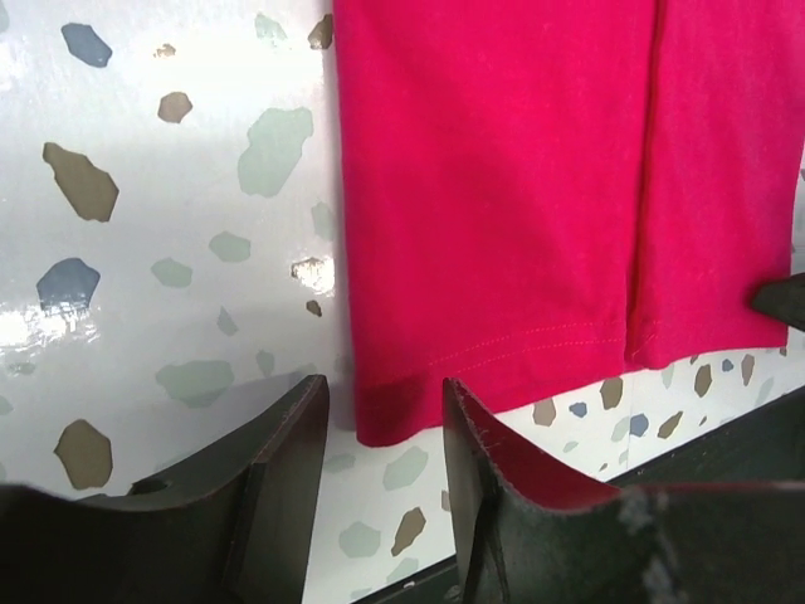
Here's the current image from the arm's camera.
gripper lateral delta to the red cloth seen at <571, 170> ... 7 centimetres right.
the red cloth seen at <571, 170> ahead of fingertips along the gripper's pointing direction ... 7 centimetres.
